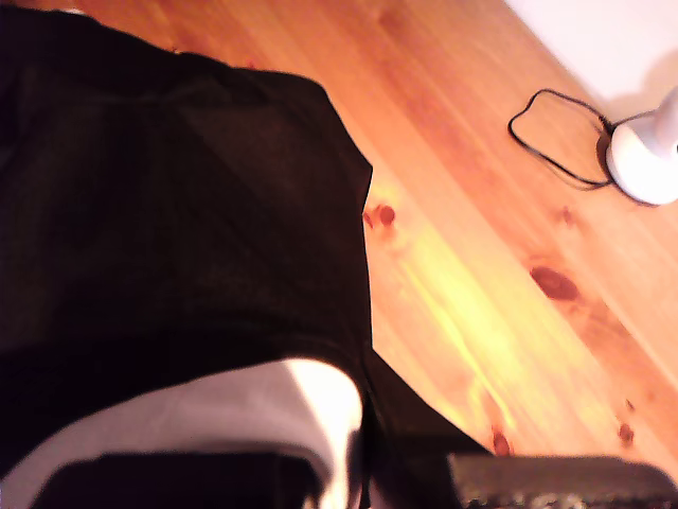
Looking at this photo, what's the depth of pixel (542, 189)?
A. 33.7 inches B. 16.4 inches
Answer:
B. 16.4 inches
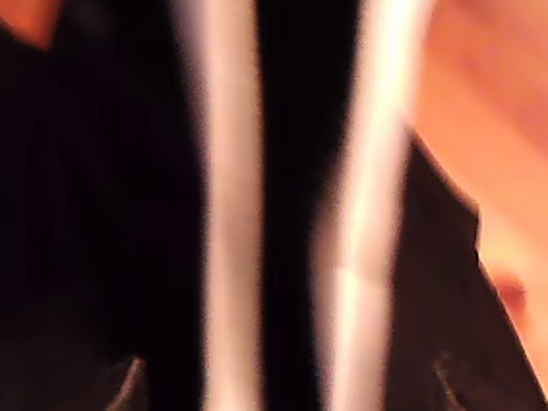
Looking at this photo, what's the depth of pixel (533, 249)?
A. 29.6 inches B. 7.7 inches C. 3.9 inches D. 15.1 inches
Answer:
D. 15.1 inches
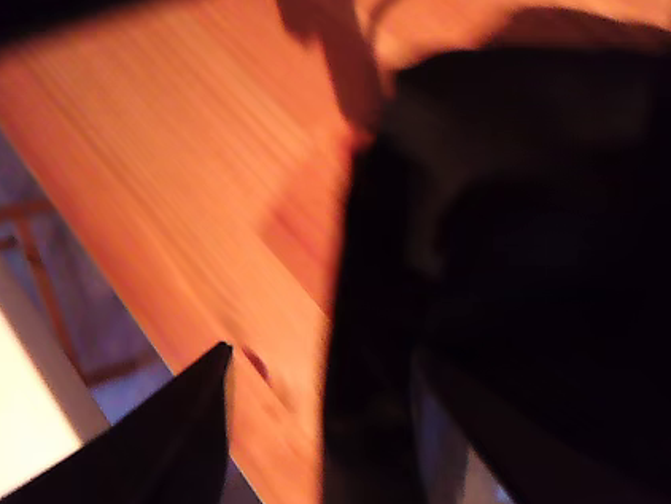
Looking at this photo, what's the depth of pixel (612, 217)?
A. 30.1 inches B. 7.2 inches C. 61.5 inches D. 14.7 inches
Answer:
B. 7.2 inches
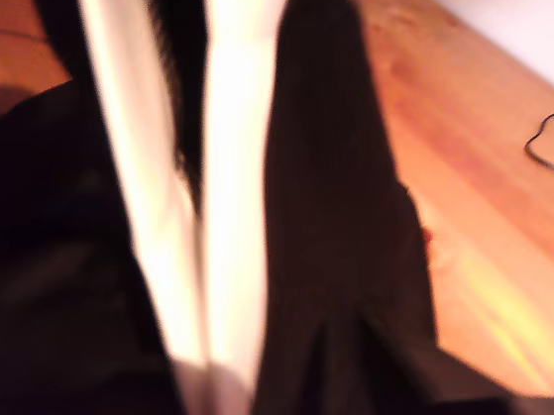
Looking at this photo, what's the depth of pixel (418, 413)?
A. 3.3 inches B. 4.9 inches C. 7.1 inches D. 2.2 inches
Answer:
A. 3.3 inches
